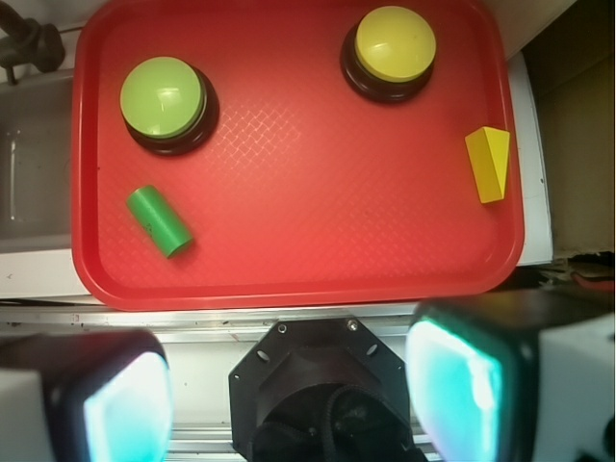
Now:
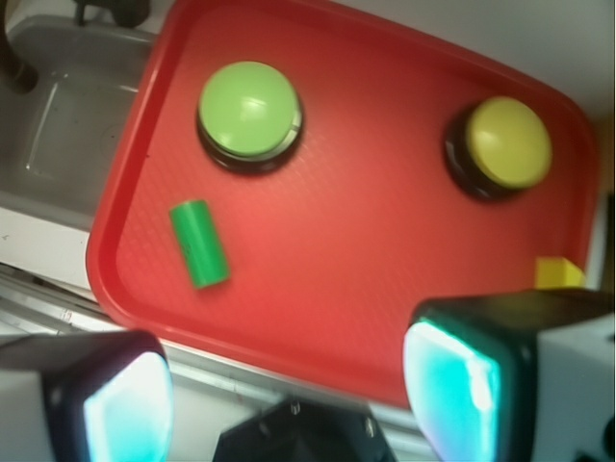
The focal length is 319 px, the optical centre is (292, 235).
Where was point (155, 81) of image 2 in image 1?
[83, 105]
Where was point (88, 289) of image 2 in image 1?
[87, 293]
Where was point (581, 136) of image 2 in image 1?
[472, 13]
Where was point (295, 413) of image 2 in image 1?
[282, 332]
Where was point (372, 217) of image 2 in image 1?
[299, 151]
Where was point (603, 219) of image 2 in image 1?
[526, 79]
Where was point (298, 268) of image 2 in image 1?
[251, 216]
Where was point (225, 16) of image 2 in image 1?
[124, 32]
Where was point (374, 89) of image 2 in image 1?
[267, 43]
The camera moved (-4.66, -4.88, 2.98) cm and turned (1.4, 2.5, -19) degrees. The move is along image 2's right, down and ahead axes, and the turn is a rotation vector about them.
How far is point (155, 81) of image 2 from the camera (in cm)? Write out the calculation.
Same point in image 1: (83, 105)
Lens distortion: too large to triangulate
Estimated depth ≈ 24.6 cm
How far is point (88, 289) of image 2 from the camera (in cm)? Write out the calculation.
Same point in image 1: (87, 293)
Lens distortion: too large to triangulate
Estimated depth ≈ 24.4 cm
